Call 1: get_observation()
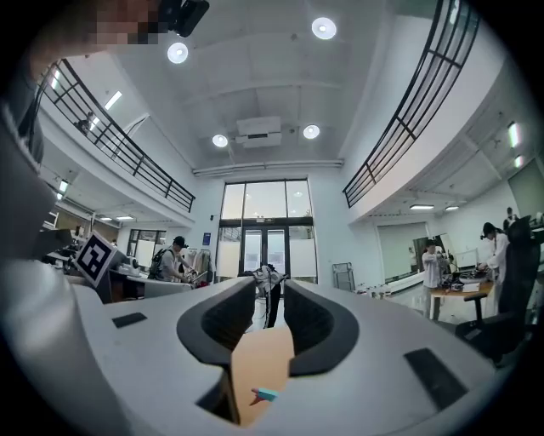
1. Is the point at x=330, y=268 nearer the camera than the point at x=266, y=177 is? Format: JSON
{"result": true}
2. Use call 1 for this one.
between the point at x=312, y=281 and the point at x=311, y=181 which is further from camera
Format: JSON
{"result": "point at x=311, y=181"}
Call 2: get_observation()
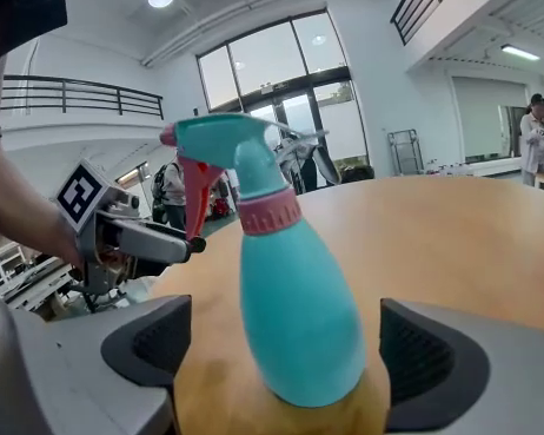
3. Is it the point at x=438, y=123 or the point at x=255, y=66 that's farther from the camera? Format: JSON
{"result": "point at x=255, y=66"}
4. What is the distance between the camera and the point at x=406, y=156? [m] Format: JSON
{"result_m": 2.82}
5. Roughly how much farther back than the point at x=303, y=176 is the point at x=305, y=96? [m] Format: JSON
{"result_m": 1.51}
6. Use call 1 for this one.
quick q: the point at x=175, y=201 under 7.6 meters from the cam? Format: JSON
{"result": true}
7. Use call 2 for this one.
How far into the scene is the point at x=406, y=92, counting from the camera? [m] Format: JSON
{"result_m": 2.46}
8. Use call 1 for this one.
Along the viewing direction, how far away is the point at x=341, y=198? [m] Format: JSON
{"result_m": 4.01}
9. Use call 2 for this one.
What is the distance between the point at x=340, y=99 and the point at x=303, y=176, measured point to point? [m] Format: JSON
{"result_m": 2.69}
